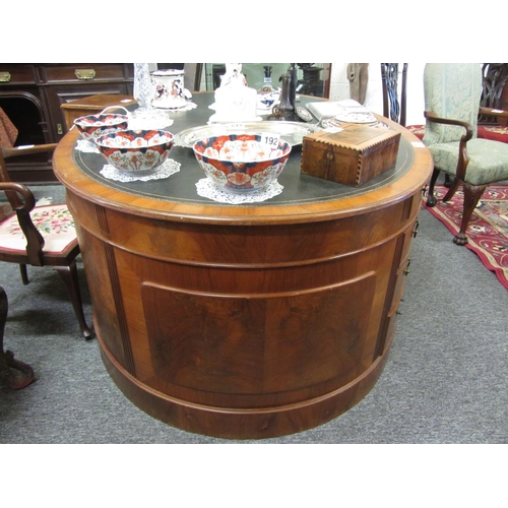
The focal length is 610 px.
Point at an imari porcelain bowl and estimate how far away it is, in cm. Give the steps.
Location: (241, 161)
Edge pixels: (196, 157), (286, 162)
Size in the image = sqrt((286 - 196)^2 + (162 - 157)^2) = 90 px
Actual size ≈ 23.3 cm
Depth = focal length * actual size / size in the image = 610 * 23.3 / 90 = 157.9 cm
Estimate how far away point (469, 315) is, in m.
2.489
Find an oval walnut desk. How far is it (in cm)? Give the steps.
Location: (243, 292)
Edge pixels: (90, 286), (401, 292)
Size in the image = sqrt((401 - 90)^2 + (292 - 286)^2) = 311 px
Actual size ≈ 87.9 cm
Depth = focal length * actual size / size in the image = 610 * 87.9 / 311 = 172.4 cm
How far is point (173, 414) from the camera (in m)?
1.903
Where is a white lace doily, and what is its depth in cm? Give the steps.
Location: (237, 196)
Edge pixels: (197, 192), (279, 193)
Size in the image = sqrt((279 - 197)^2 + (193 - 192)^2) = 82 px
Actual size ≈ 22.1 cm
Depth = focal length * actual size / size in the image = 610 * 22.1 / 82 = 164.4 cm
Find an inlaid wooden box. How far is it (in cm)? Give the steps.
Location: (350, 153)
Edge pixels: (302, 159), (397, 148)
Size in the image = sqrt((397 - 302)^2 + (159 - 148)^2) = 96 px
Actual size ≈ 27.1 cm
Depth = focal length * actual size / size in the image = 610 * 27.1 / 96 = 172.2 cm
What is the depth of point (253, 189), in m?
1.614
